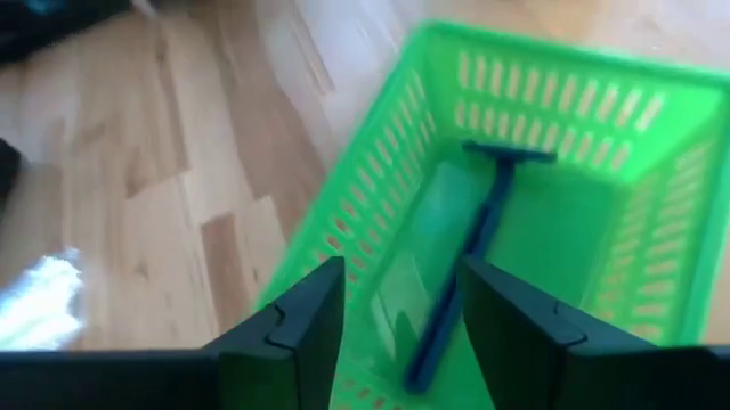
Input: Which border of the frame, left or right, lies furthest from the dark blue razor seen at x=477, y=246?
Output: left
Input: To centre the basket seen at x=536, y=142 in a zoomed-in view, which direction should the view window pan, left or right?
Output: right
